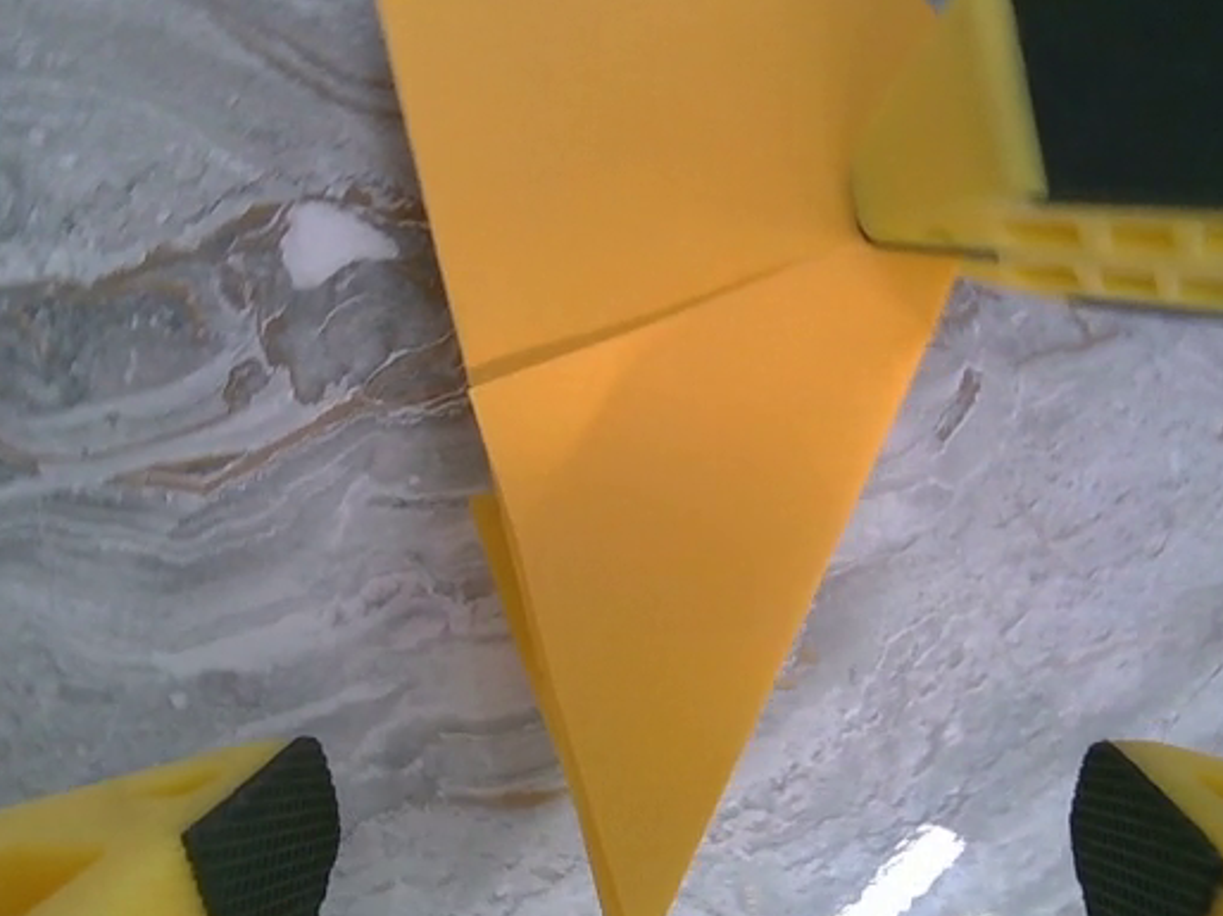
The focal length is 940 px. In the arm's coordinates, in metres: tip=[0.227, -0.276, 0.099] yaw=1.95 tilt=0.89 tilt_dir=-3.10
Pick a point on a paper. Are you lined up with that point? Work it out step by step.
Paper: at (643, 79)
Spot straight below the gripper: (587, 802)
Offset right in the picture ~ 0.003 m
Offset up in the picture ~ 0.123 m
Picture right, in the arm's axes = (cos(yaw), sin(yaw)) = (cos(1.95), sin(1.95)) = (-0.370, 0.929)
Picture up, in the arm's axes = (-sin(yaw), cos(yaw)) = (-0.929, -0.370)
Move = offset right * picture right + offset up * picture up = 0.003 * (-0.370, 0.929) + 0.123 * (-0.929, -0.370) = (-0.115, -0.043) m
New position = tip + move = (0.227, -0.276) + (-0.115, -0.043) = (0.112, -0.319) m
Distance to move = sqrt((-0.115)**2 + (-0.043)**2) = 0.123 m
Lined up (within 0.02 m)? 0.123 >= 0.02, so no
